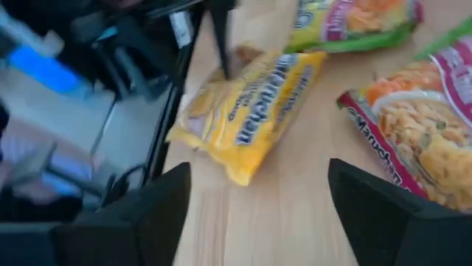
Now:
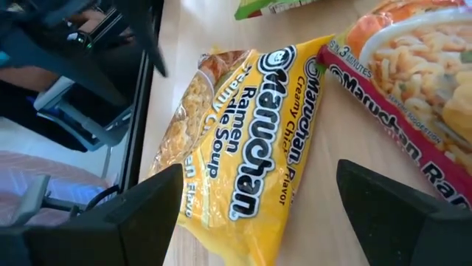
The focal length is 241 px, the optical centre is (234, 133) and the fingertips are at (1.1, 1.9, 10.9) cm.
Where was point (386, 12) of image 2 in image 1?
[396, 82]
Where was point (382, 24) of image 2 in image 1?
[392, 89]
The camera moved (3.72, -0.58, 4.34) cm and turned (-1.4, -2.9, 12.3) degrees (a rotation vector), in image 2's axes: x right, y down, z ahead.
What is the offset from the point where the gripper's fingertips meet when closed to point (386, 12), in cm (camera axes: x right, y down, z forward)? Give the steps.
Match in image 1: (396, 82)
Lens distortion: small
Without the rotation = (396, 82) rotated by (1.4, 2.9, -12.3) degrees = (399, 38)
Parallax in y = 38 - 12 = 26 px
Pixels from centre = 38 - 133 = -95 px
Depth = (focal length · move down - pixels from centre · move ahead) / parallax = (241 · (-0.58) - (-95) · 4.34) / 26 = (-139.78 - (-412.3)) / 26 = 272.52 / 26 = 10.5 cm
Right of the camera = (x - centre x) · depth / focal length = (386 - 234) · 10.5 / 241 = 6.6 cm
Down from the camera = (y - centre y) · depth / focal length = (12 - 133) · 10.5 / 241 = -5.3 cm
Offset = (right, down, depth) - fingertips = (6.6, -5.3, 10.5) - (1.1, 1.9, 10.9) = (5.5, -7.2, -0.4) cm
Would the fingertips close on that exact spot? no
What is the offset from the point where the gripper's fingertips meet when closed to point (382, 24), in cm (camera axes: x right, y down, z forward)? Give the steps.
Match in image 1: (392, 89)
Lens distortion: small
Without the rotation = (392, 89) rotated by (1.4, 2.9, -12.3) degrees = (397, 46)
Parallax in y = 46 - 24 = 22 px
Pixels from centre = 46 - 133 = -87 px
Depth = (focal length · move down - pixels from centre · move ahead) / parallax = (241 · (-0.58) - (-87) · 4.34) / 22 = (-139.78 - (-377.58)) / 22 = 237.8 / 22 = 10.8 cm
Right of the camera = (x - centre x) · depth / focal length = (382 - 234) · 10.8 / 241 = 6.6 cm
Down from the camera = (y - centre y) · depth / focal length = (24 - 133) · 10.8 / 241 = -4.9 cm
Offset = (right, down, depth) - fingertips = (6.6, -4.9, 10.8) - (1.1, 1.9, 10.9) = (5.5, -6.8, -0.1) cm
Would the fingertips close on that exact spot? no
